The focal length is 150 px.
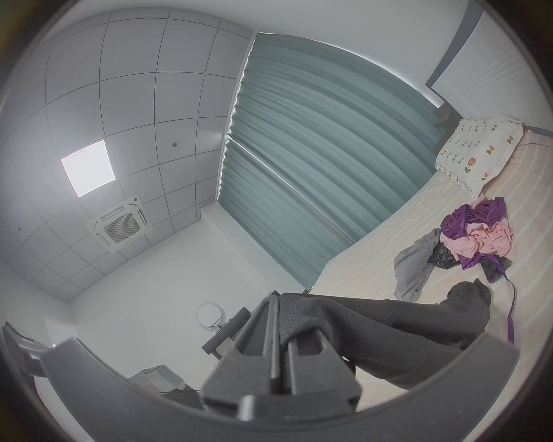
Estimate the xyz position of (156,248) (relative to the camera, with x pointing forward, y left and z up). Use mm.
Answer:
(2605, 2535, -577)

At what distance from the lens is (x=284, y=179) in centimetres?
202.1

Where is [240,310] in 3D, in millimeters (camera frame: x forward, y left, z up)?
(2302, 610, -1524)

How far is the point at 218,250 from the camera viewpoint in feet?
10.074

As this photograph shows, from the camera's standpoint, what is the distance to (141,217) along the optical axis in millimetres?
1977

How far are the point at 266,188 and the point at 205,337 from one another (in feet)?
9.196

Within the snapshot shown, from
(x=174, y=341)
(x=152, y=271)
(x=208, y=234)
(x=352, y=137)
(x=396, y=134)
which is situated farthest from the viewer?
(x=208, y=234)

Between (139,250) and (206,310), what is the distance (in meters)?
1.822

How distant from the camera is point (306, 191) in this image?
1.914m

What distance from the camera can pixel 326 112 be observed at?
4.273 feet

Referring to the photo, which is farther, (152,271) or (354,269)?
(152,271)

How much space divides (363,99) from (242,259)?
10.182ft

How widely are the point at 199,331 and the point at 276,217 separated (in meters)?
2.461

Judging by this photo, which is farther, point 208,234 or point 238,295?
point 208,234

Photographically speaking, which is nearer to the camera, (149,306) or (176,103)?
(176,103)

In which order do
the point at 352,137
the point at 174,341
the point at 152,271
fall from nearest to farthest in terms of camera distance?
the point at 352,137 < the point at 174,341 < the point at 152,271

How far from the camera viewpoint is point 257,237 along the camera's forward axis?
3.109m

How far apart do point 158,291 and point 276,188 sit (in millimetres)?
2864

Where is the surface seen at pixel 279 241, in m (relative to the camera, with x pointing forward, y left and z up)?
(2.740, -0.058, -0.378)

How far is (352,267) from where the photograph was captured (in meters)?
1.073

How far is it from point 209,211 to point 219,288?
5.488 ft

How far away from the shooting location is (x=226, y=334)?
199.1 cm

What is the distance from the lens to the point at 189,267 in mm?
2684
